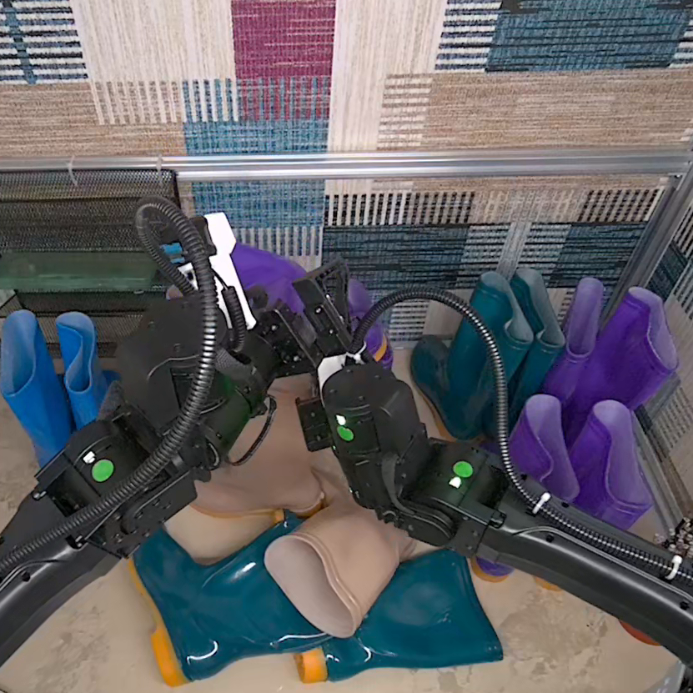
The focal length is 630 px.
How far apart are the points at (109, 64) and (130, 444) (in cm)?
64.9
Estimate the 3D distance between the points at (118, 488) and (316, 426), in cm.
26.9
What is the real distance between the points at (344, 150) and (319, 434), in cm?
53.4
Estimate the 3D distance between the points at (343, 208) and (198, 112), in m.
0.28
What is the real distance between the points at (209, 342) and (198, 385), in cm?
2.4
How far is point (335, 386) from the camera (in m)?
0.52
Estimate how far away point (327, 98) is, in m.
0.90
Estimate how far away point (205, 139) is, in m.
0.94
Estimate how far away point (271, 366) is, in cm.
52.3
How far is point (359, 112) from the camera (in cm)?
91.5
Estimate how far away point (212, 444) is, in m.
0.44
